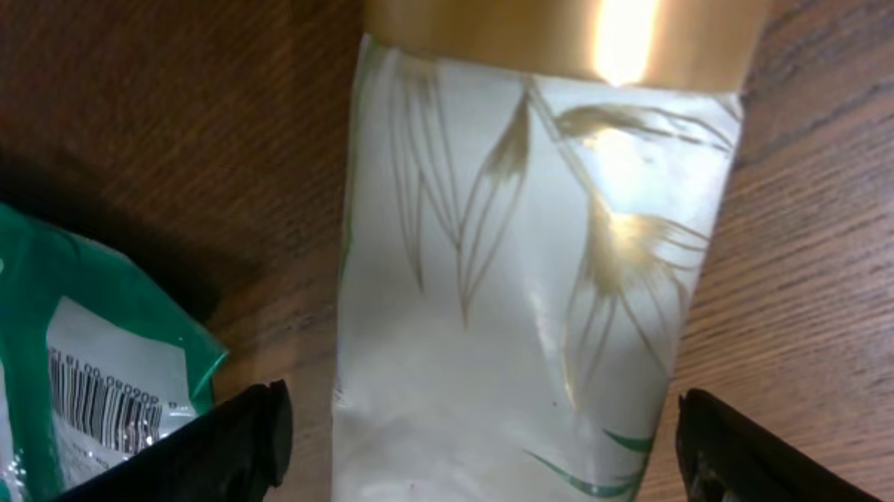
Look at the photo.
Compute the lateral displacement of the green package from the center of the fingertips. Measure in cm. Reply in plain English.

From here, 10.1 cm left.

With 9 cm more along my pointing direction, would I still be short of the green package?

Nope.

